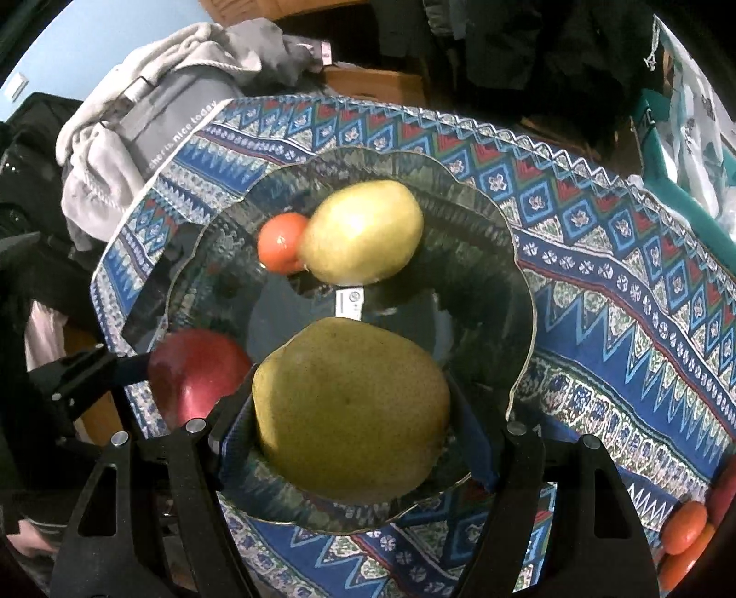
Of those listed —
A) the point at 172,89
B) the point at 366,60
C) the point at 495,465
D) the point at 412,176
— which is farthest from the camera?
the point at 366,60

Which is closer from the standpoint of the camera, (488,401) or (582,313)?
(488,401)

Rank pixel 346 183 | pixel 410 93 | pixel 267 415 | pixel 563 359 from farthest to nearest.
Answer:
1. pixel 410 93
2. pixel 346 183
3. pixel 563 359
4. pixel 267 415

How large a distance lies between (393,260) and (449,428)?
3.93 inches

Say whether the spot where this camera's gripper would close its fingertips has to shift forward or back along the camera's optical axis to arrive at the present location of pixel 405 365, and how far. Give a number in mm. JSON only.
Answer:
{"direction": "back", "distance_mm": 40}

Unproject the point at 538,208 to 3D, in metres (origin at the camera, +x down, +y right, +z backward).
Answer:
(-0.064, 0.132, -0.167)

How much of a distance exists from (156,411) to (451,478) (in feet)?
0.783

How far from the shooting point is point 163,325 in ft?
0.762

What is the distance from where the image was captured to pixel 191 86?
1.034ft

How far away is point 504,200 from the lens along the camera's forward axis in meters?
0.179

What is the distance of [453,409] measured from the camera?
95 millimetres

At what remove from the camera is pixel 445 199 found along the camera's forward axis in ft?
0.513

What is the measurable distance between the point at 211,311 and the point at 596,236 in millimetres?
310

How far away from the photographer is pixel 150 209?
32.3cm

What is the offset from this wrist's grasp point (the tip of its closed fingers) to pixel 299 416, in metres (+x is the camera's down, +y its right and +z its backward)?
(-0.001, -0.018, 0.050)

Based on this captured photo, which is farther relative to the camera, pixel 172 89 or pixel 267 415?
pixel 172 89

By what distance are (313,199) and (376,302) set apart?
9.1cm

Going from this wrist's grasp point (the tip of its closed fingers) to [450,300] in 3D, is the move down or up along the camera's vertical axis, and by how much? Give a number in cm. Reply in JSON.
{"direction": "up", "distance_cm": 3.5}

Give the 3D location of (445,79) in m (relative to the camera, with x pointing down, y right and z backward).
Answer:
(-0.521, 0.213, -0.507)

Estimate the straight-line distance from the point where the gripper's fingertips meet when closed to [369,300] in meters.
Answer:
0.071

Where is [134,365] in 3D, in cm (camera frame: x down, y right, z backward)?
(4.3, -14.0, -13.6)

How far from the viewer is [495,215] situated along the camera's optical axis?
12.9 cm

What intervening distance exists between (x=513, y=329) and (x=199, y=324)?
23.1 centimetres

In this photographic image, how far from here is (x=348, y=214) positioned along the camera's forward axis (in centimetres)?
15.1

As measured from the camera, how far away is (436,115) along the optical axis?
0.213m

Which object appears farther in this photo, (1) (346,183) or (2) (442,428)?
(1) (346,183)

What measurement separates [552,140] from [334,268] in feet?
2.065
